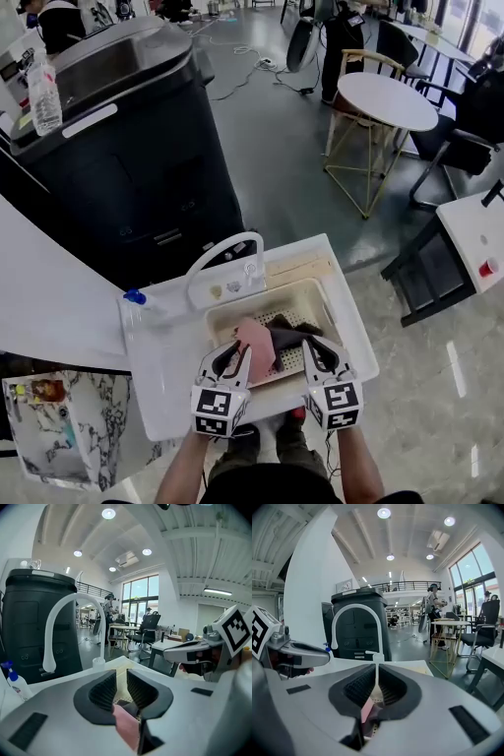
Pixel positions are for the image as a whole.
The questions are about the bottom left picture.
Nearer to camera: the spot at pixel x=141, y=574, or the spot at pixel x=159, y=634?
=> the spot at pixel x=159, y=634
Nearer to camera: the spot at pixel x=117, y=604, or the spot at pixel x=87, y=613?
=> the spot at pixel x=87, y=613
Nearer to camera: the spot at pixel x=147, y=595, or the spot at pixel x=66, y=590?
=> the spot at pixel x=66, y=590
